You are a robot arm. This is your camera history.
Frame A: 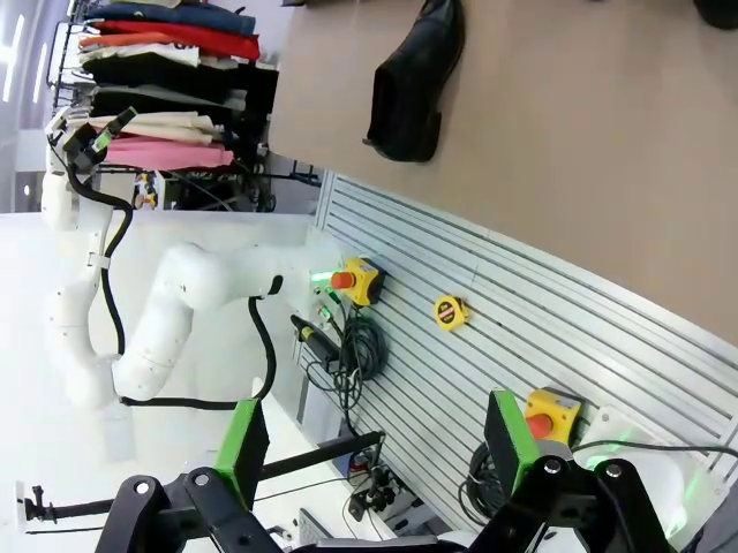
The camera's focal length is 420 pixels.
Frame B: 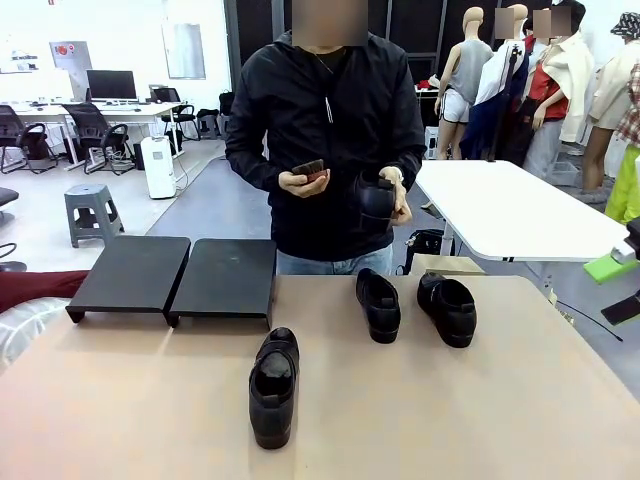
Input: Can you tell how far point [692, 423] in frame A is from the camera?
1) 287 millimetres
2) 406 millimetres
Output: 2
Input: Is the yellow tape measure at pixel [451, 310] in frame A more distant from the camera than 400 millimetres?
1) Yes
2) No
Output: 1
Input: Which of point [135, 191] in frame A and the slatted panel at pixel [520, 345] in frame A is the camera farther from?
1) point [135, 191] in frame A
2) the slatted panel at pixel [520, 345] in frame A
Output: 1
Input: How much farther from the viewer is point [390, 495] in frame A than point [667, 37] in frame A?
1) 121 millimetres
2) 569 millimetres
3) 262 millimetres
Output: 2
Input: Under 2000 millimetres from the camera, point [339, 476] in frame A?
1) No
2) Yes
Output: 2
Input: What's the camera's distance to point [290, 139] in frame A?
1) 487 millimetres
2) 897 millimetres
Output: 2
